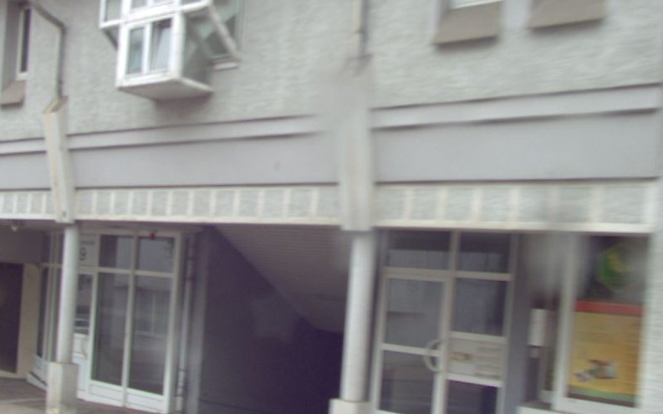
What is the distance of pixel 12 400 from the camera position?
14929mm

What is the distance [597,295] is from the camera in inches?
396

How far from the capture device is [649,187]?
7901 millimetres

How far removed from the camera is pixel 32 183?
1334 centimetres

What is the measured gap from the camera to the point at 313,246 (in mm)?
13146

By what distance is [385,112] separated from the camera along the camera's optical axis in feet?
30.7

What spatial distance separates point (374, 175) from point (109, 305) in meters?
9.83

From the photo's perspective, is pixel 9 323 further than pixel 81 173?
Yes

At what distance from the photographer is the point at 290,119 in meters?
10.1

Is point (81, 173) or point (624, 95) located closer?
point (624, 95)

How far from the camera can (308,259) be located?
537 inches

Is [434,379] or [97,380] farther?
[97,380]

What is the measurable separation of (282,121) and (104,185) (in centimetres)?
361

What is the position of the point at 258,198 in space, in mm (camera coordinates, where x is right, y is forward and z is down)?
(-937, 10600, -98)

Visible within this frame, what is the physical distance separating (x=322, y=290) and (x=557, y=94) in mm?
6955

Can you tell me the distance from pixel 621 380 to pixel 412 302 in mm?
3538

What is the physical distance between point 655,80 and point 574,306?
10.8ft

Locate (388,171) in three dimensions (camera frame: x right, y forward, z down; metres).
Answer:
(0.62, 9.45, -0.36)

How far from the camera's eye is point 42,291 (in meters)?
18.7

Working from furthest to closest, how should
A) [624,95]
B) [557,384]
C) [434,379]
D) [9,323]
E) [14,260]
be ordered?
[9,323]
[14,260]
[434,379]
[557,384]
[624,95]

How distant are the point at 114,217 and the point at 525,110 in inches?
251

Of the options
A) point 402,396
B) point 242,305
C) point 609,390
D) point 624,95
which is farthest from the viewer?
point 242,305

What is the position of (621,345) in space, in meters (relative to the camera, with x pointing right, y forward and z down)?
(3.32, 9.84, 1.57)
